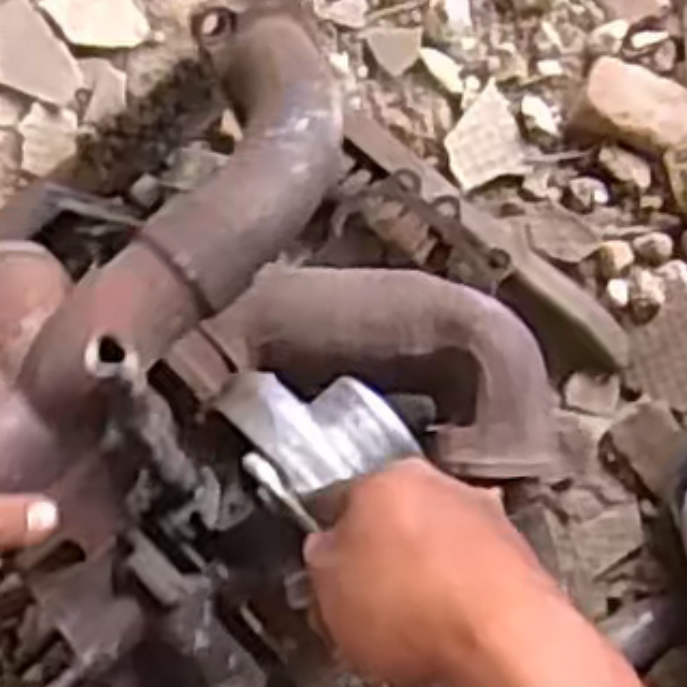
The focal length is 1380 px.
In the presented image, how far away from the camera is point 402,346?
26.63 inches

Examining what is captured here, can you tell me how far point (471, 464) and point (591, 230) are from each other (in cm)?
17.8

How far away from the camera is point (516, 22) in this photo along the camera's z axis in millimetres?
773

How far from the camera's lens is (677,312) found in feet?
2.44

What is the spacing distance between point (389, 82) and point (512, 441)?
0.769 ft

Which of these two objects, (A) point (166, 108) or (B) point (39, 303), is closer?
(B) point (39, 303)

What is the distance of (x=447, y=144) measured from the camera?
0.77m

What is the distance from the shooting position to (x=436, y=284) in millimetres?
683

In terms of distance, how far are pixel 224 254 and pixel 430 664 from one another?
0.22 m

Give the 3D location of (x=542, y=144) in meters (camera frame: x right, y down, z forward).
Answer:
(0.111, -0.111, 0.768)

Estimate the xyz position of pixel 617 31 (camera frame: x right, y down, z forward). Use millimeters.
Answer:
(154, -176, 768)

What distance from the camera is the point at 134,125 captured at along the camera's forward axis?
28.55 inches

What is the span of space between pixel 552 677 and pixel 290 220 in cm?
26.1

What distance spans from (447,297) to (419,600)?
0.28m

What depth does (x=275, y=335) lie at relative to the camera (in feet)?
2.26

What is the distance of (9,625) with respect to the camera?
0.72 metres

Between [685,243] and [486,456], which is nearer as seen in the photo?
[486,456]

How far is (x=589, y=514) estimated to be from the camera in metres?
0.74

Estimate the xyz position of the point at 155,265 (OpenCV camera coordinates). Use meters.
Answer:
(-0.077, -0.032, 0.568)

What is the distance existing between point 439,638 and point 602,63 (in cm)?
44.8
